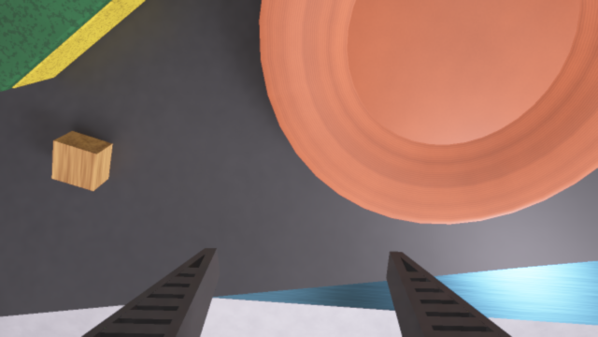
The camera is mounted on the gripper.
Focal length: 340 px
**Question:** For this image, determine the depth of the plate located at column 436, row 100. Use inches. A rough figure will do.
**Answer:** 7 in

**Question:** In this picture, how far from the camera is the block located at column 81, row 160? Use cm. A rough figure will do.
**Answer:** 19 cm

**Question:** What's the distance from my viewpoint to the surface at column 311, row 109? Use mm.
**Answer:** 178 mm

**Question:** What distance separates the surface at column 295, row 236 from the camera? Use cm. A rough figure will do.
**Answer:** 23 cm

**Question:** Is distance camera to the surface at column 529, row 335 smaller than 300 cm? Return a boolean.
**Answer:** true

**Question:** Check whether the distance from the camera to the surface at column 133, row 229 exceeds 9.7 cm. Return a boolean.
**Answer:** true

